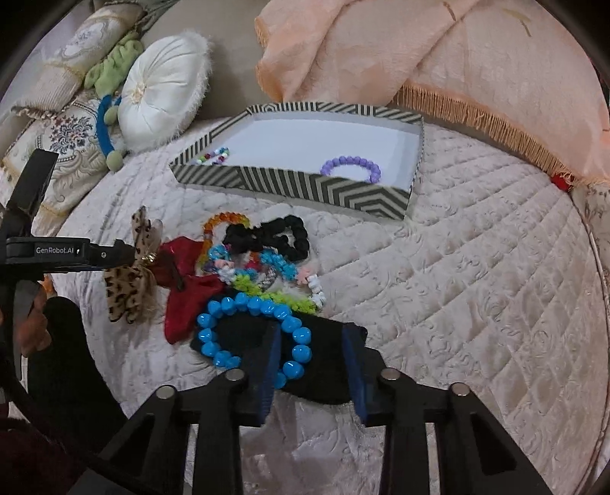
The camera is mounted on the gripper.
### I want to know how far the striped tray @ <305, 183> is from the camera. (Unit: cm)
~21.6 cm

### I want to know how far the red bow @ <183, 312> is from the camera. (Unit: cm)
~15.2 cm

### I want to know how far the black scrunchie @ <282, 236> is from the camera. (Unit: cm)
~18.1 cm

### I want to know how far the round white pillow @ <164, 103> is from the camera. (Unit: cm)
~38.5 cm

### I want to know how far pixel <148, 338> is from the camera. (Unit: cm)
~16.6 cm

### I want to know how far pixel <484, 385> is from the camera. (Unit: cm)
~11.2 cm

